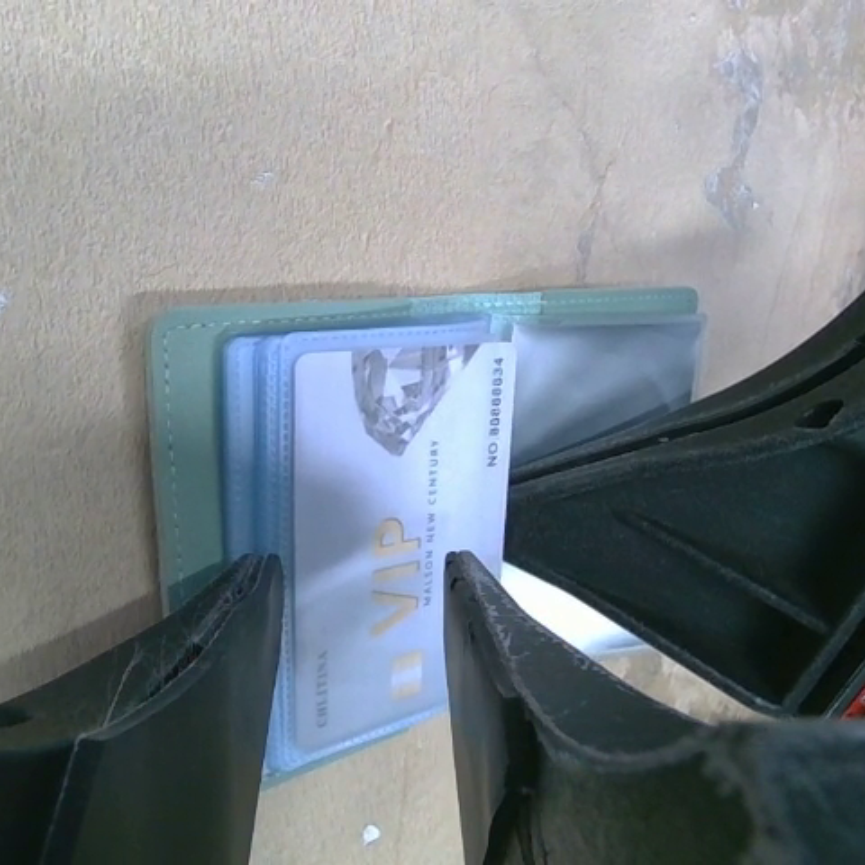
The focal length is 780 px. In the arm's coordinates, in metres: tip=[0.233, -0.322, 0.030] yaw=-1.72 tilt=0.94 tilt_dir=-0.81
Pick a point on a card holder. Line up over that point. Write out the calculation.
Card holder: pixel (188, 453)
Going straight down, the gripper lands at: (330, 559)
Offset right in the image: about -0.026 m
Offset up in the image: about 0.023 m
Image right, in the arm's axes = (cos(yaw), sin(yaw)) = (cos(-1.72), sin(-1.72)) = (-0.149, -0.989)
Image up, in the arm's axes = (-sin(yaw), cos(yaw)) = (0.989, -0.149)
Move = offset right * image right + offset up * image up = -0.026 * (-0.149, -0.989) + 0.023 * (0.989, -0.149) = (0.027, 0.022) m
Goal = tip + move = (0.233, -0.322) + (0.027, 0.022) = (0.260, -0.300) m
Length of the move = sqrt(0.027^2 + 0.022^2) = 0.035 m
Lined up to begin with (within 0.02 m)? 0.035 >= 0.02, so no
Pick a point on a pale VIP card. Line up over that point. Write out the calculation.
Pale VIP card: pixel (390, 523)
Going straight down, the gripper lands at: (330, 559)
Offset right in the image: about 0.014 m
Offset up in the image: about 0.006 m
Image right, in the arm's axes = (cos(yaw), sin(yaw)) = (cos(-1.72), sin(-1.72)) = (-0.149, -0.989)
Image up, in the arm's axes = (-sin(yaw), cos(yaw)) = (0.989, -0.149)
Move = offset right * image right + offset up * image up = 0.014 * (-0.149, -0.989) + 0.006 * (0.989, -0.149) = (0.004, -0.015) m
Goal = tip + move = (0.233, -0.322) + (0.004, -0.015) = (0.237, -0.337) m
Length of the move = sqrt(0.004^2 + (-0.015)^2) = 0.016 m
Lined up to begin with (within 0.02 m)? 0.016 < 0.02, so yes
